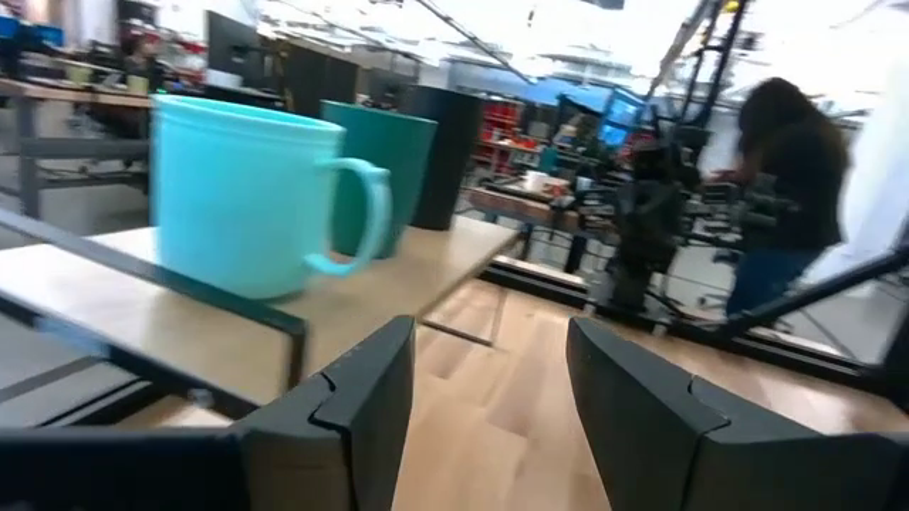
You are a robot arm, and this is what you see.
Input: Work out how far left or right the light turquoise mug seen at <247, 165> is from the claw. Reply in plain English.
Output: About 0.103 metres to the left, I think.
Input: Seen from my wrist camera, is the teal cup seen at <389, 136> above or below my line, and how far? Reply in plain English.
Output: Just 0.029 metres up.
Input: Is the gripper going to be short of the light turquoise mug seen at <247, 165> even after moving 0.2 metres in the direction it points?
Output: No
Input: Where does the teal cup seen at <389, 136> sit laterally compared with the fingertips? Reply in plain English.
Output: Maybe 0.054 metres to the left.
Input: depth of the teal cup seen at <389, 136>
Reply in plain English.
Output: 0.295 metres from the camera.
